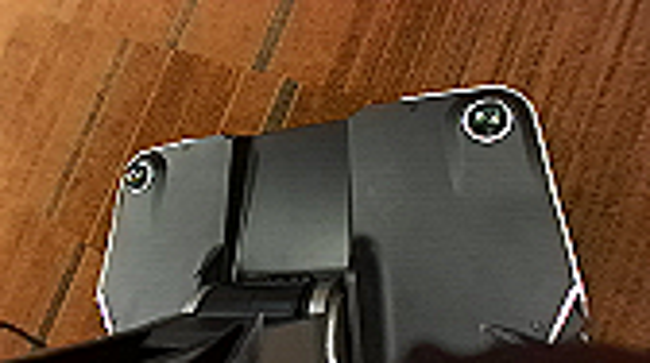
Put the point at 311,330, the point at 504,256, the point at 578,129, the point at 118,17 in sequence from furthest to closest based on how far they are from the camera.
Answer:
1. the point at 118,17
2. the point at 578,129
3. the point at 504,256
4. the point at 311,330

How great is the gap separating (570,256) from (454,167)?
14.7 cm

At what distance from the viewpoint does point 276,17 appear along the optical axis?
87.8 cm

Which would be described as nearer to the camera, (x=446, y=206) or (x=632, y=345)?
(x=446, y=206)

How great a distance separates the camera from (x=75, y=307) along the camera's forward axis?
92.9 cm

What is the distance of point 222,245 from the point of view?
0.493 m

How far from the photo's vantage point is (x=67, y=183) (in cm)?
103.3

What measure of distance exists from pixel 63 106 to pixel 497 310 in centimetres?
130.4

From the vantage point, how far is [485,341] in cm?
36.1

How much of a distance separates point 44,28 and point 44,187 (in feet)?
1.939

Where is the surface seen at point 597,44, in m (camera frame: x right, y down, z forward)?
(0.492, -0.247, 0.627)

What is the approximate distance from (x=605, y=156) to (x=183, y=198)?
699 mm

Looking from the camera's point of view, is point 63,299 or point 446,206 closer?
point 446,206

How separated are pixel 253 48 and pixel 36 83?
2.758ft

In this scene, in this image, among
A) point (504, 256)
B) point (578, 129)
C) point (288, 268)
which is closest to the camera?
point (504, 256)

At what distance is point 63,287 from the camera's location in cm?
96.5

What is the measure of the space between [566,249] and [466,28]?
1.729ft

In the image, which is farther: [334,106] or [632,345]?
[334,106]

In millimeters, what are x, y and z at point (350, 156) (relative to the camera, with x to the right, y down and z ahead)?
(34, -33, 456)

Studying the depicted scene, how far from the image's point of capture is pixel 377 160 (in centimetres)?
44.3

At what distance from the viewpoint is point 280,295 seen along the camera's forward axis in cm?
36.2

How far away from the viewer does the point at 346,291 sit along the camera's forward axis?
398 mm

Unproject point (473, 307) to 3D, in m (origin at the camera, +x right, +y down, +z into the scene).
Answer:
(0.158, 0.134, 0.369)
